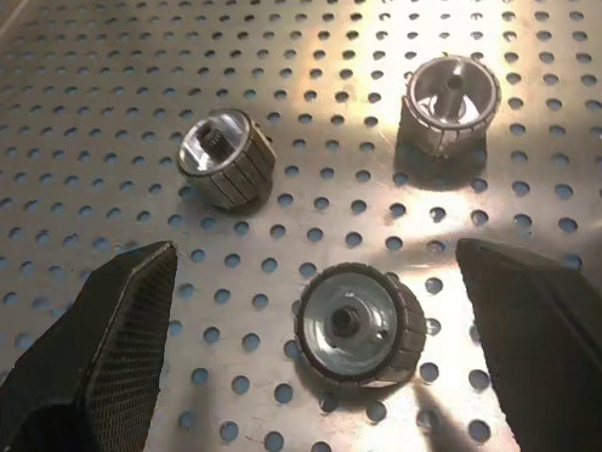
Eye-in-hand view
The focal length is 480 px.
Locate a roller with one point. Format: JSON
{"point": [358, 323]}

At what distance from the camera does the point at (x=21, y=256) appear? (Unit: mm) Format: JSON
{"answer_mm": 203}

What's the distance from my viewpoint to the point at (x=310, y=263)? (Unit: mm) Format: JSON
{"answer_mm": 181}

